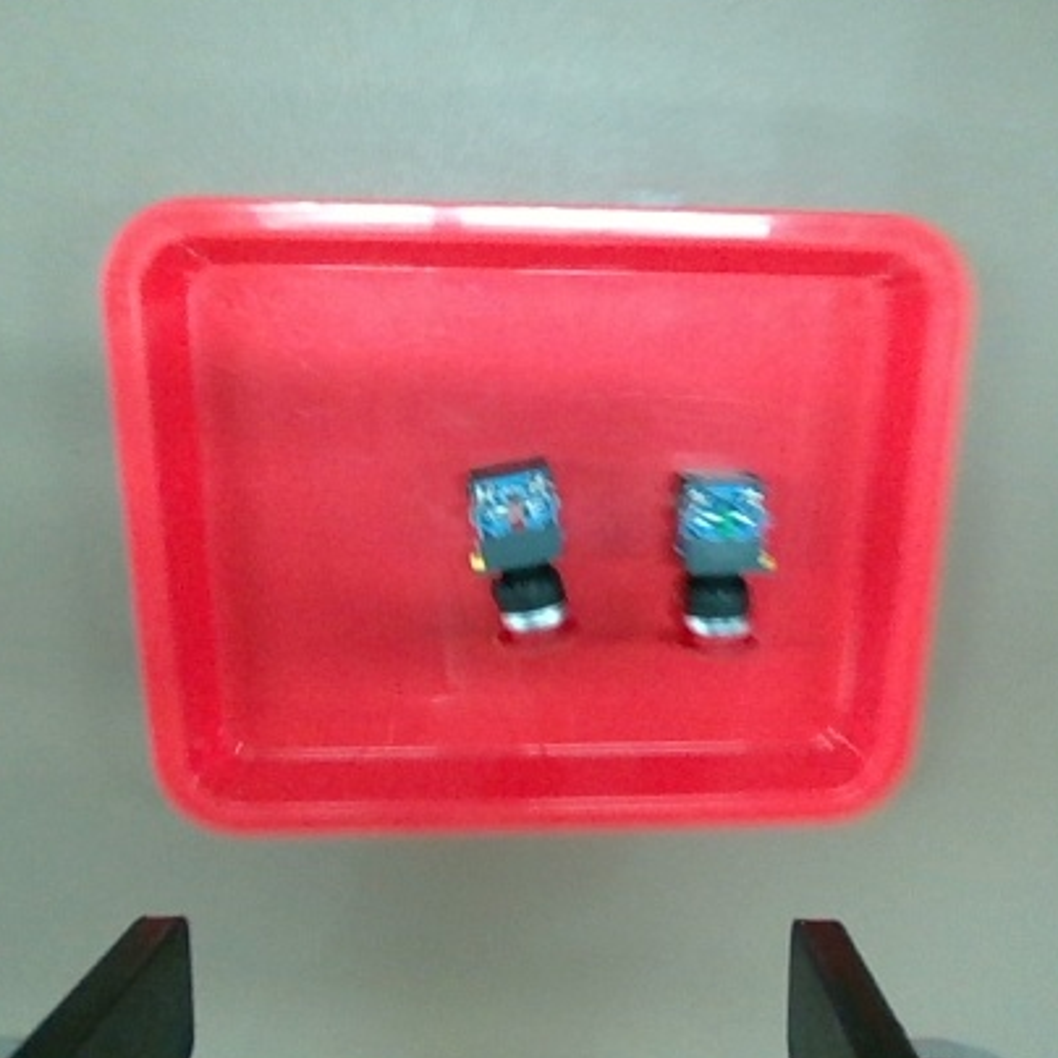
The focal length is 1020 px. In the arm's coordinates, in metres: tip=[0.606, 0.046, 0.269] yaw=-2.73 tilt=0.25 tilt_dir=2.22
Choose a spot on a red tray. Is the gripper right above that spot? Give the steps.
Red tray: pixel (320, 362)
Going straight down, the gripper lands at: (491, 512)
Error right in the picture ≈ -0.066 m
Error up in the picture ≈ 0.057 m
Picture right, in the arm's axes = (cos(yaw), sin(yaw)) = (cos(-2.73), sin(-2.73)) = (-0.916, -0.400)
Picture up, in the arm's axes = (-sin(yaw), cos(yaw)) = (0.400, -0.916)
Move = error right · picture right + error up · picture up = -0.066 · (-0.916, -0.400) + 0.057 · (0.400, -0.916) = (0.083, -0.026) m
Goal = tip + move = (0.606, 0.046) + (0.083, -0.026) = (0.689, 0.020) m
Distance to move = √(0.083² + (-0.026)²) = 0.087 m
Lined up (within 0.02 m)? 0.087 ≥ 0.02, so no
